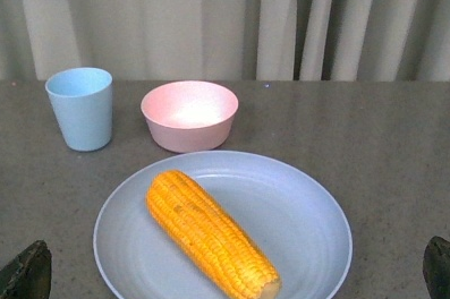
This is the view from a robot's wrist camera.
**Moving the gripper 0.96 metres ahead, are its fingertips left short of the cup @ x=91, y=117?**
No

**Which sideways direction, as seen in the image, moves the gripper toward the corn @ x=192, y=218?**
Left

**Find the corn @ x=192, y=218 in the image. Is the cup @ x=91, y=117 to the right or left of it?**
Left

